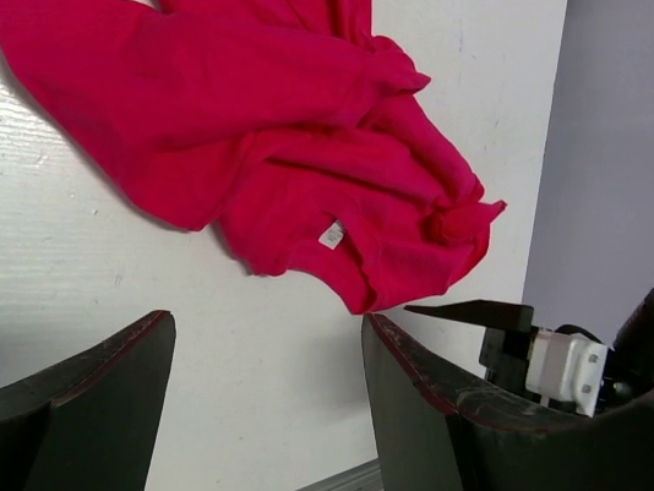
how far is the small white tag off the gripper centerline, left or right? No need to be exact. Write numbers in words.

Right two inches.

Is the fabric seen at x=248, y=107 still farther away than 12 inches along the line the tool tip is pointing?

No.

The small white tag: how far in front of the fingers, along the direction the hand points? No need to be exact. Write numbers in words.

Eight inches.

